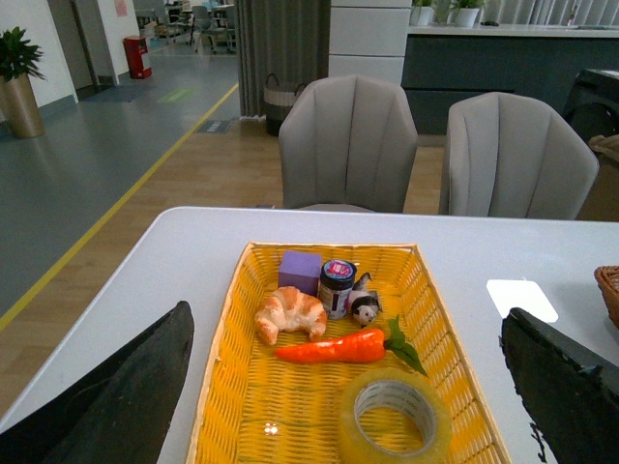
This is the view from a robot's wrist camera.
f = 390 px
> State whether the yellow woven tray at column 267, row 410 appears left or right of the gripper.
left
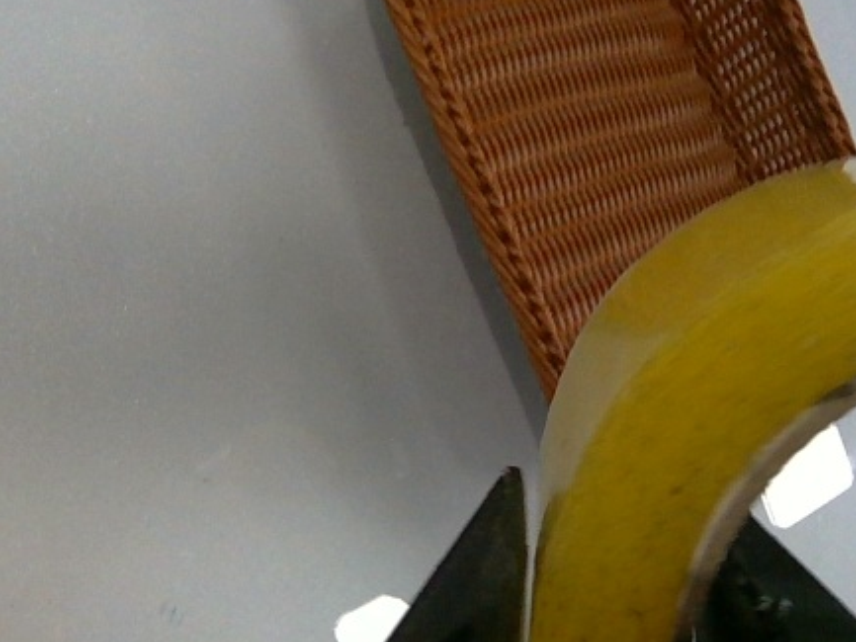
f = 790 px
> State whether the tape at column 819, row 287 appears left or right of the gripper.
right
